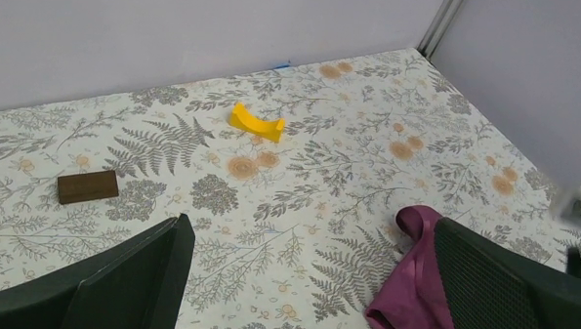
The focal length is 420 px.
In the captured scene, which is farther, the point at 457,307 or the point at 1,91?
the point at 1,91

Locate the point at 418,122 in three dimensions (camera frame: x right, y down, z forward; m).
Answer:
(0.226, -0.074, 0.727)

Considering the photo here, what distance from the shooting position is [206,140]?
1.919ft

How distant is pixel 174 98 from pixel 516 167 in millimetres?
581

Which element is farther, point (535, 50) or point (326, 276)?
point (535, 50)

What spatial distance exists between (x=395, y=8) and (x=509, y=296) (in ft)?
2.57

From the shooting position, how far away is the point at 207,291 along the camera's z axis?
447 millimetres

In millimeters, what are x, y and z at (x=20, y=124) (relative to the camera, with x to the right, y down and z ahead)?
(-329, -49, 531)

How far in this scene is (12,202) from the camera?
463mm

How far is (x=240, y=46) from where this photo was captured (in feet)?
2.16

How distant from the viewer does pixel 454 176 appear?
2.160 ft

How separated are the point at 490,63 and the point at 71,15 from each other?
0.73m

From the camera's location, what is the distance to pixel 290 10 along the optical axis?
0.65 metres

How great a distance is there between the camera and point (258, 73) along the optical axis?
27.86 inches

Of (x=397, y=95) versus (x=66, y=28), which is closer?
(x=66, y=28)

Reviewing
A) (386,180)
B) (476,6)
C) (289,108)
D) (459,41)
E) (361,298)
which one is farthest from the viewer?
(459,41)

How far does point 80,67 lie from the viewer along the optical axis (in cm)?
55.1

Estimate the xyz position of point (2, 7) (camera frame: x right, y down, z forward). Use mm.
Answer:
(-299, -164, 454)

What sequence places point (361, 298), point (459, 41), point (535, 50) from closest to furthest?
point (361, 298), point (535, 50), point (459, 41)

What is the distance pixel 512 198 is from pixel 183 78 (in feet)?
1.82

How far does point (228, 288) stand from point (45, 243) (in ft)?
0.63

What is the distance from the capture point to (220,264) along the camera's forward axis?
470mm

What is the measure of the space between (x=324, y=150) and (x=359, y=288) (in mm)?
218
